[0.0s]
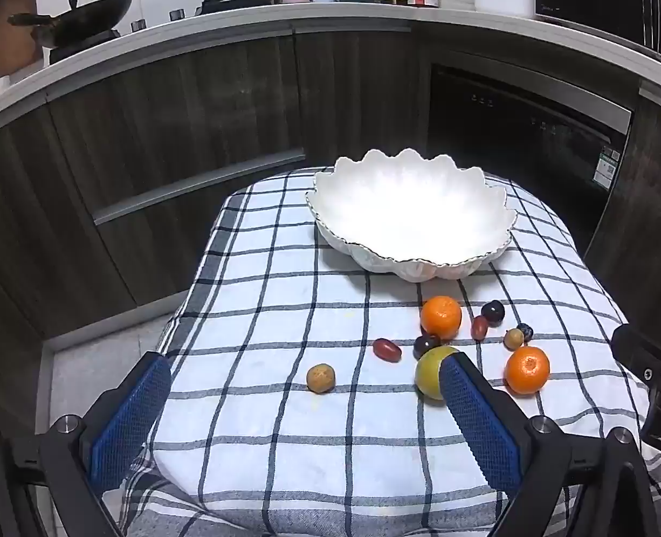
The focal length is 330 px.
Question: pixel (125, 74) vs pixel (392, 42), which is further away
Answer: Pixel (392, 42) is further.

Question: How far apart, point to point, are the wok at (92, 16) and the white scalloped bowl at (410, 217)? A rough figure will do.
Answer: Straight line: 36 inches.

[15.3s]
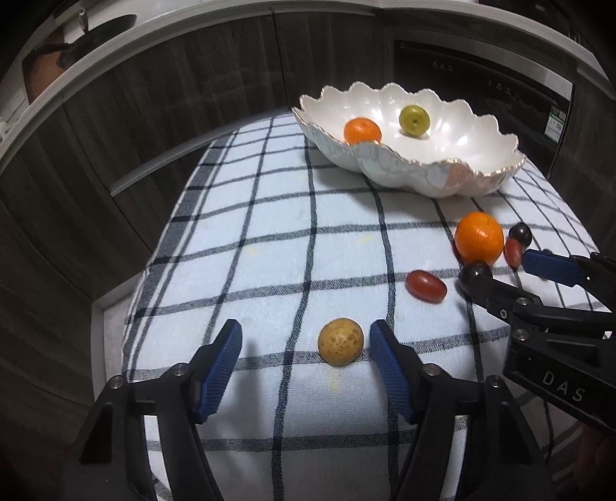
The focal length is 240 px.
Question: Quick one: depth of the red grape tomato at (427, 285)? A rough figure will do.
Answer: 6 inches.

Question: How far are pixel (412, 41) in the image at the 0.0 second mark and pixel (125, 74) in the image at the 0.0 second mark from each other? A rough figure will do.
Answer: Around 30 inches, point to point.

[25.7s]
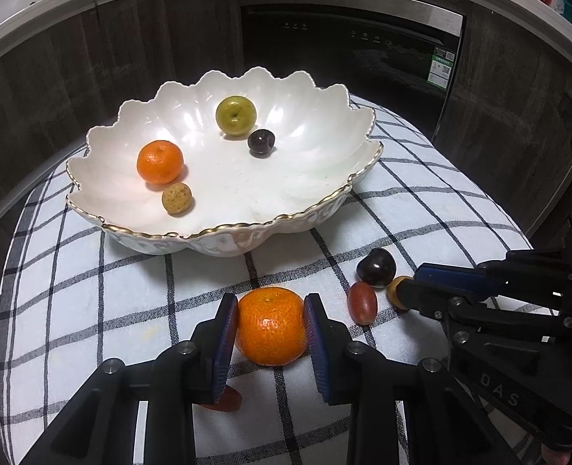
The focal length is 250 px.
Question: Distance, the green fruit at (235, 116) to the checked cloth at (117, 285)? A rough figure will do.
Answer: approx 8 inches

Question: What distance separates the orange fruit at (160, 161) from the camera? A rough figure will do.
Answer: It's roughly 8 inches from the lens.

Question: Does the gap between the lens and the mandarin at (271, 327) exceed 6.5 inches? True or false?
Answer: False

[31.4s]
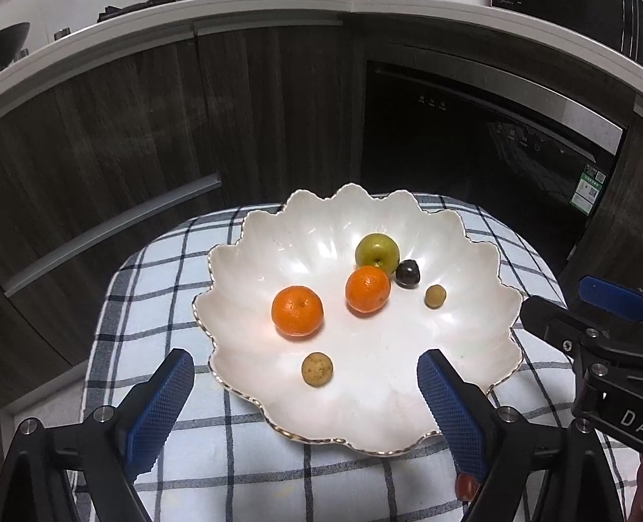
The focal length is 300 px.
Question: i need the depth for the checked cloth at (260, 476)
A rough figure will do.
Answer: I'd say 7 inches.

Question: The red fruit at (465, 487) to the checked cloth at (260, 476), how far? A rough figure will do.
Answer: Estimated: 6 inches.

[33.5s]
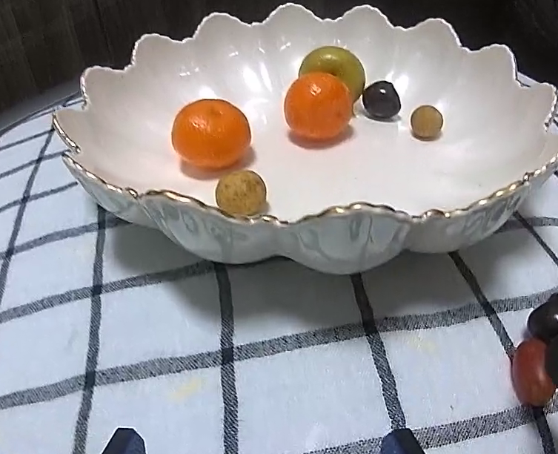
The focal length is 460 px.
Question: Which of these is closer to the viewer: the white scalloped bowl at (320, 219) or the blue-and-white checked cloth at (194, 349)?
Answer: the white scalloped bowl

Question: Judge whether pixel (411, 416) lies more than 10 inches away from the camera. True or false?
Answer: False

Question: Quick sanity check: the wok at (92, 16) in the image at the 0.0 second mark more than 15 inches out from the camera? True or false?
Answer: True

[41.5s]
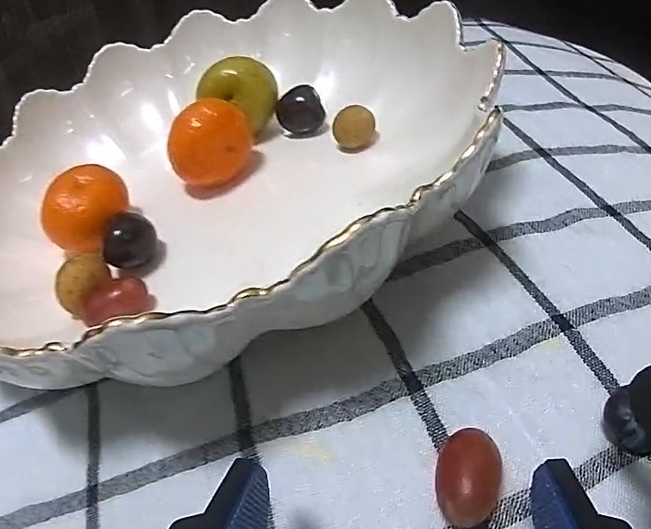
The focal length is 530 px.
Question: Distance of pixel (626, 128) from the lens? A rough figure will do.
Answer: I'd say 10 inches.

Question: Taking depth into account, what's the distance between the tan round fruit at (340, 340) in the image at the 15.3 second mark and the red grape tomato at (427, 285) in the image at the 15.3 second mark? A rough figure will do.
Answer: It comes to 3 inches.

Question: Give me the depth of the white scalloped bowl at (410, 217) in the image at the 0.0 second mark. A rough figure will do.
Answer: That's 19 inches.

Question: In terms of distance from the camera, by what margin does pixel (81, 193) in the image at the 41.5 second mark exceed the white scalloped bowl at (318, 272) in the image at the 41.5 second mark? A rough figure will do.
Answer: Pixel (81, 193) in the image at the 41.5 second mark is 4 inches farther back.

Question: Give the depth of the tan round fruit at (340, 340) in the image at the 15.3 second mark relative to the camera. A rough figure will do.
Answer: I'd say 5 inches.

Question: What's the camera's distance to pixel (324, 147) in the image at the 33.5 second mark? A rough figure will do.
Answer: That's 11 inches.

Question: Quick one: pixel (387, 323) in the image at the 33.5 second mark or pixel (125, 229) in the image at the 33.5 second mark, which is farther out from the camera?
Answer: Pixel (125, 229) in the image at the 33.5 second mark is farther.

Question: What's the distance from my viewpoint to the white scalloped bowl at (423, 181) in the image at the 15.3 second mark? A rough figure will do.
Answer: Roughly 6 inches.

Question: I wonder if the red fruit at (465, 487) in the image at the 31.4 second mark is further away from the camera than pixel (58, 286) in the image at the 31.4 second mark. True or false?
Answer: False

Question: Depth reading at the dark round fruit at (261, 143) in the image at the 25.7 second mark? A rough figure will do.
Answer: 9 inches.

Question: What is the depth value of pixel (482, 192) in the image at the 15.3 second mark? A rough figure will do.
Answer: It's 6 inches away.

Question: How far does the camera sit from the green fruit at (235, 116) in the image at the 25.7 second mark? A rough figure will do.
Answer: Its depth is about 10 inches.

